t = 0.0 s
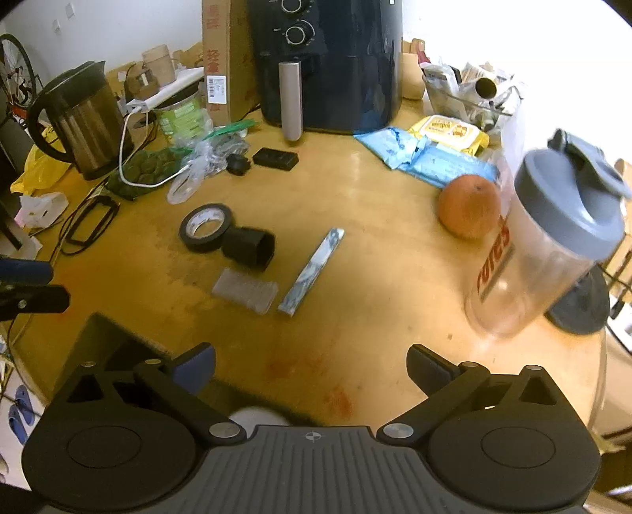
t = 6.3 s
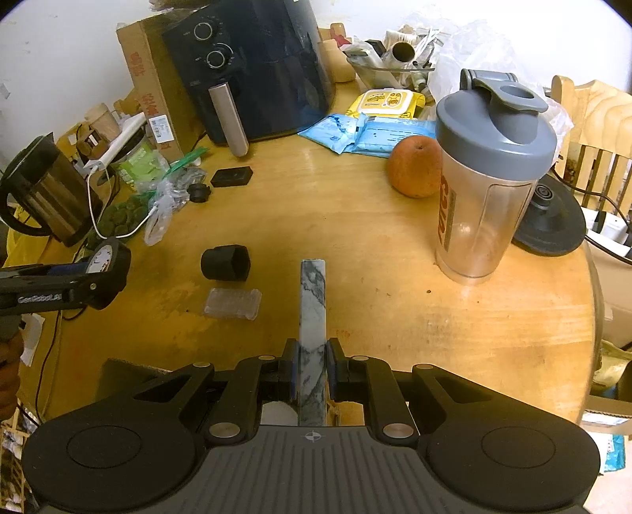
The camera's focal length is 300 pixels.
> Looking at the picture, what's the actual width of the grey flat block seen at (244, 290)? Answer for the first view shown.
Something like 1.3 in.
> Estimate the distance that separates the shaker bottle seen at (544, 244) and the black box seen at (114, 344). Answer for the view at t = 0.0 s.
It comes to 14.7 in.
